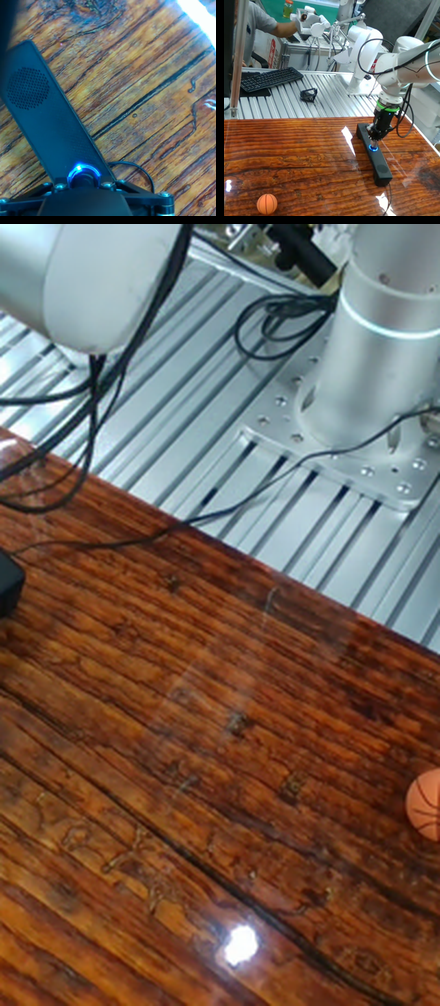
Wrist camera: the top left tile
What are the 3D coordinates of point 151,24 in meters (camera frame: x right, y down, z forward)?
(0.056, -0.108, 0.357)

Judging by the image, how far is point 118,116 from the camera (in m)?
0.350

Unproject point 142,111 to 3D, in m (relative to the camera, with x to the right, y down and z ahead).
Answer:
(0.043, 0.005, 0.353)

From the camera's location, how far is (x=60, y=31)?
13.48 inches

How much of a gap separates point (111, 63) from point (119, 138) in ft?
0.320

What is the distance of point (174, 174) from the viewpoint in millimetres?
356

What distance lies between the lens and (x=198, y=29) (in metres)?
0.365

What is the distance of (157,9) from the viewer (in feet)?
1.177

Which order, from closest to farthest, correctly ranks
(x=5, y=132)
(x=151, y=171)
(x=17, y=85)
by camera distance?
(x=17, y=85)
(x=5, y=132)
(x=151, y=171)

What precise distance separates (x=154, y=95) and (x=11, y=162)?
0.201 metres

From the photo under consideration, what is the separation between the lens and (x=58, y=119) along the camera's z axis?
0.281 metres

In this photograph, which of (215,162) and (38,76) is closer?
(38,76)

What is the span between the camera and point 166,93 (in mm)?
358

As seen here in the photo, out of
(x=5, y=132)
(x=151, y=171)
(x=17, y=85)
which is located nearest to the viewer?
(x=17, y=85)

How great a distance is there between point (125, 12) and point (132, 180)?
0.707 ft

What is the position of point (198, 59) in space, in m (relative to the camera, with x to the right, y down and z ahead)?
(0.117, -0.062, 0.364)

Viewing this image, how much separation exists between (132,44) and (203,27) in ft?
0.309

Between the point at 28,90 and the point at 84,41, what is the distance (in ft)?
0.359

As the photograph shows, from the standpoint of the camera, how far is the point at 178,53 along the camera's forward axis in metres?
0.361

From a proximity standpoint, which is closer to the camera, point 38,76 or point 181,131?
point 38,76

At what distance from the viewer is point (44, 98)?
0.279 metres

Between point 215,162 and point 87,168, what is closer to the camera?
point 87,168
